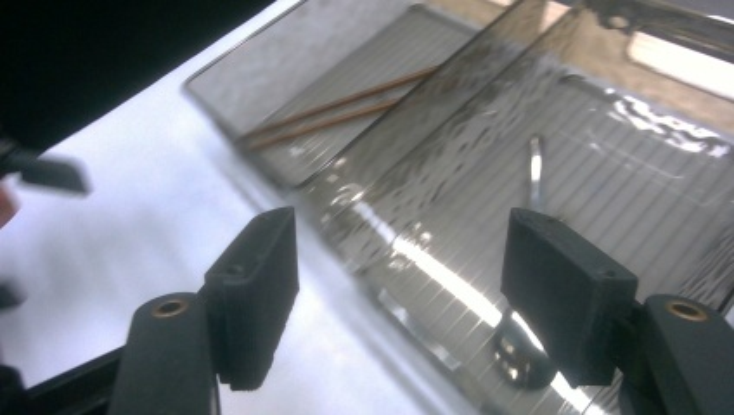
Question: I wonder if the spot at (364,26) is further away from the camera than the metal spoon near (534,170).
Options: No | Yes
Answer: Yes

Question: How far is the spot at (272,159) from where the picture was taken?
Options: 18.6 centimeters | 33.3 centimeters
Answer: 33.3 centimeters

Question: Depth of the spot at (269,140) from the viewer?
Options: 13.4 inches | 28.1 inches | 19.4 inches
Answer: 13.4 inches

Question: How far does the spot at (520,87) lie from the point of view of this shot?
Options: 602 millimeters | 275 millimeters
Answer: 275 millimeters

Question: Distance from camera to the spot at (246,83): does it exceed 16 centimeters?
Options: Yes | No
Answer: Yes

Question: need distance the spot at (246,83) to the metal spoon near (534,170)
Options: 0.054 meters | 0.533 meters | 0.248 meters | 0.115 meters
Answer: 0.248 meters

